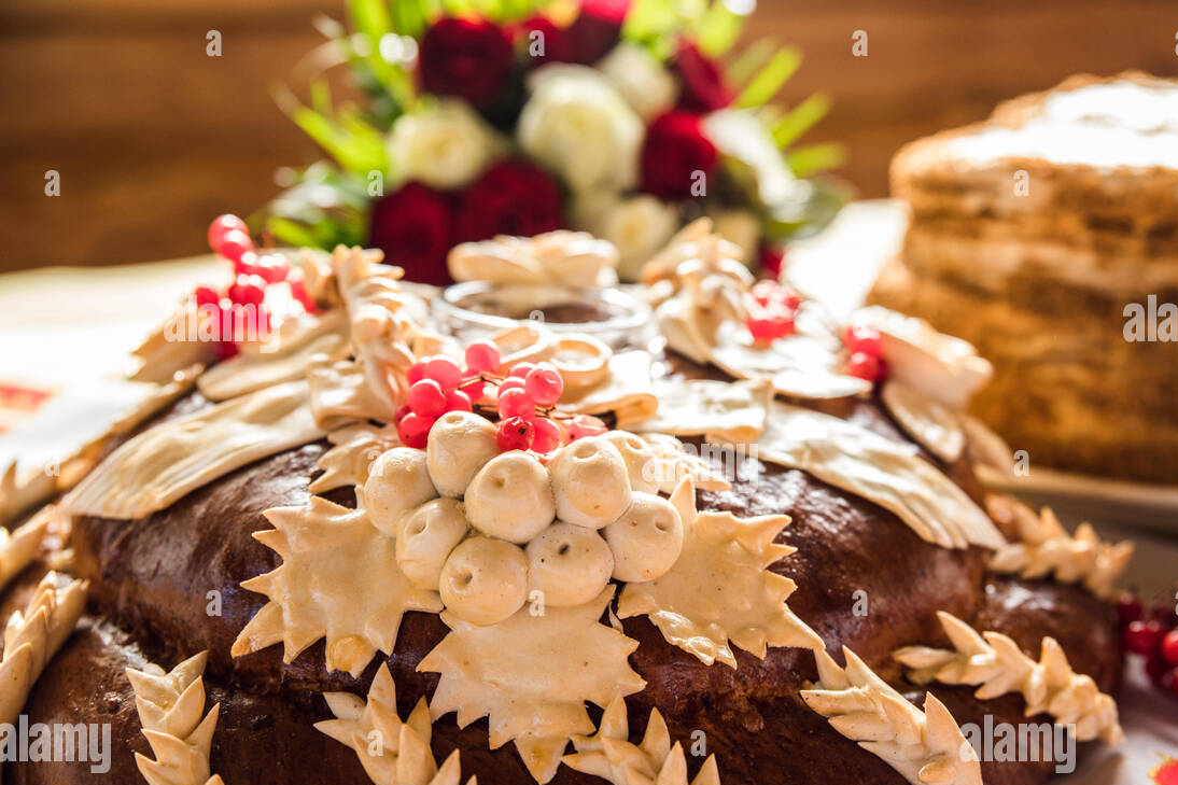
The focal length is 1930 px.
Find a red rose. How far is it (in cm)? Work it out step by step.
Pixel: (415, 232)
Endpoints: (397, 190), (433, 284)
Apparent size = sqrt((433 - 397)**2 + (284 - 190)**2) = 101 px
Real size ~ 4.5 cm
Distance = focal length * real size / apparent size = 1930 * 4.5 / 101 = 86.0 cm
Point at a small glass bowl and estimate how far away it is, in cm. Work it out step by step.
Pixel: (544, 308)
Endpoints: (434, 303), (649, 317)
Apparent size = sqrt((649 - 434)**2 + (317 - 303)**2) = 215 px
Real size ~ 7.0 cm
Distance = focal length * real size / apparent size = 1930 * 7.0 / 215 = 62.8 cm
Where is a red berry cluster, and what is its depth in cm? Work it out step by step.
Pixel: (491, 391)
Endpoints: (410, 388), (606, 428)
Apparent size = sqrt((606 - 410)**2 + (428 - 388)**2) = 200 px
Real size ~ 5.5 cm
Distance = focal length * real size / apparent size = 1930 * 5.5 / 200 = 53.1 cm
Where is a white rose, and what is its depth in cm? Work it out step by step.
Pixel: (582, 129)
Endpoints: (535, 74), (629, 185)
Apparent size = sqrt((629 - 535)**2 + (185 - 74)**2) = 145 px
Real size ~ 6.6 cm
Distance = focal length * real size / apparent size = 1930 * 6.6 / 145 = 87.8 cm
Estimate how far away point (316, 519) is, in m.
0.519
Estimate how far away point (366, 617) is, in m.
0.511
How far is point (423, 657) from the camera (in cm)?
51.0
